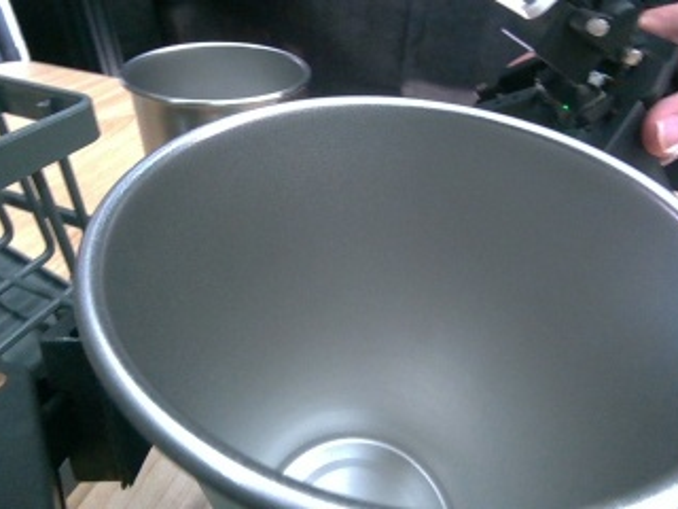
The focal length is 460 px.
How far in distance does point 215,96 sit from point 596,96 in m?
0.177

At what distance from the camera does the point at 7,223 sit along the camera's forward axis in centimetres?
15.6

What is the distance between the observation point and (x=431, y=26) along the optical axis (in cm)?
100.7

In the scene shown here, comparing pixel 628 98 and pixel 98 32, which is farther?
pixel 98 32

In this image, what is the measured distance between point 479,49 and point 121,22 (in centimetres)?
91.6

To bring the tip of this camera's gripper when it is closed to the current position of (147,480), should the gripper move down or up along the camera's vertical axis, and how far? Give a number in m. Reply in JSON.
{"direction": "down", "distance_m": 0.065}

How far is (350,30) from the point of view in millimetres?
1069

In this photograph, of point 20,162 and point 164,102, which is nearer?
point 20,162

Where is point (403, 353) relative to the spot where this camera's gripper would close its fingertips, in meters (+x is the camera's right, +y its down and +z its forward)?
(0.006, 0.017, 0.003)

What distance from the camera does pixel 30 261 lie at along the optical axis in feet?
0.550

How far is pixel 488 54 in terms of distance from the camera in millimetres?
1009

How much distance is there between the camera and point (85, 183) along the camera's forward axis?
0.917 feet

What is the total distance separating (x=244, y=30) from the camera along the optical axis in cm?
118.5

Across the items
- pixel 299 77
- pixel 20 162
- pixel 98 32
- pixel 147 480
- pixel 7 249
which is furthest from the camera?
pixel 98 32

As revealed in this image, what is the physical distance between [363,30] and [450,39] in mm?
199

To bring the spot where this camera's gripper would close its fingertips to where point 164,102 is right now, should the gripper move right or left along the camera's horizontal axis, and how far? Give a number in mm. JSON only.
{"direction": "left", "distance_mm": 76}

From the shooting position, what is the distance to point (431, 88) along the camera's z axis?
1084 millimetres

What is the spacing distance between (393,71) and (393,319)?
42.01 inches

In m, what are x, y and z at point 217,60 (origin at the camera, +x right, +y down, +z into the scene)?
(-0.059, -0.095, 0.224)

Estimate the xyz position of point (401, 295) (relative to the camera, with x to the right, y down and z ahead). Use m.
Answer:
(0.015, 0.010, 0.112)

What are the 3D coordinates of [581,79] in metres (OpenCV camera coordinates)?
(0.105, -0.075, 0.196)

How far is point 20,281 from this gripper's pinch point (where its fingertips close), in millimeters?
129

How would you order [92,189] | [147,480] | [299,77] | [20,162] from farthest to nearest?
[92,189]
[299,77]
[147,480]
[20,162]

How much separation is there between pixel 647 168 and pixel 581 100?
0.041 meters

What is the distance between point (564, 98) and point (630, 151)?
41 millimetres

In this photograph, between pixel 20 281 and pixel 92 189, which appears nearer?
pixel 20 281

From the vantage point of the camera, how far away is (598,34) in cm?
17.8
